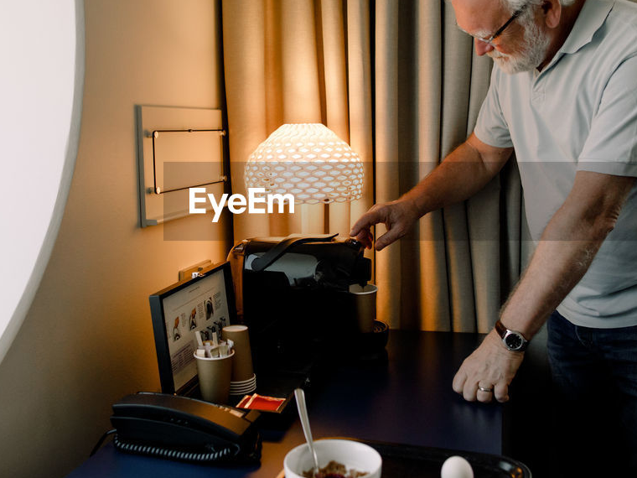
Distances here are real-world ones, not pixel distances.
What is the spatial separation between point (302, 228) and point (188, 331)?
1.94 ft

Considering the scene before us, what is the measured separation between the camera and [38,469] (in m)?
1.26

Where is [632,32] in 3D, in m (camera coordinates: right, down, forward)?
(0.65, -0.43, 1.34)

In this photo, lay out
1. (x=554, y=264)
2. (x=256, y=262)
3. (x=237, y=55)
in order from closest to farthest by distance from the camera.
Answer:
(x=554, y=264) → (x=256, y=262) → (x=237, y=55)

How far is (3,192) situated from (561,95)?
3.90ft

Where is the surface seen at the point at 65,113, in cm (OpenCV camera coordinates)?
(-46, -23, 119)

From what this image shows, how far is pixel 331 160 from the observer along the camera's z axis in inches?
65.1

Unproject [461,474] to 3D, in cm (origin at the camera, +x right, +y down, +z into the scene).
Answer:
(20, 33, 95)

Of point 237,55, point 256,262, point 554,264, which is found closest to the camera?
point 554,264

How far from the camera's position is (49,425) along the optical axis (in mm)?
1280

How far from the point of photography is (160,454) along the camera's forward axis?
46.0 inches

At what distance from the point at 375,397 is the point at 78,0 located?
98 cm

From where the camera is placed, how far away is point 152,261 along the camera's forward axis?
63.1 inches

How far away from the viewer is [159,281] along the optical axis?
5.39ft

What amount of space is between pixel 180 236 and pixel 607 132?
1062 mm

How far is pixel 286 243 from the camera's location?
1.61 meters

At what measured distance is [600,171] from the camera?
1.31m

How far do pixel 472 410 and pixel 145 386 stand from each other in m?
0.77

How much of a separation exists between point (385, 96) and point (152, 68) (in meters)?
0.64

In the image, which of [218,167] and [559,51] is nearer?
[559,51]

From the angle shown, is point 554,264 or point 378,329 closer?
point 554,264

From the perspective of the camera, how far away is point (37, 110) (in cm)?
121

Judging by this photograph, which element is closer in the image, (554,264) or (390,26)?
(554,264)
